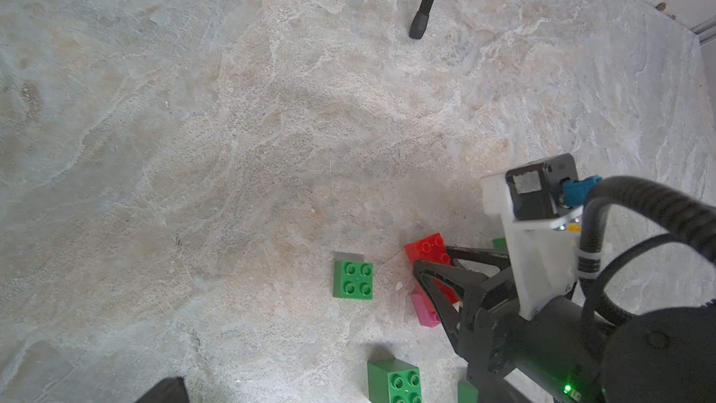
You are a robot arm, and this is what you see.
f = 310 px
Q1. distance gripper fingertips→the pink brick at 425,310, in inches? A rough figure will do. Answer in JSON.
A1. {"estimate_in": 9}

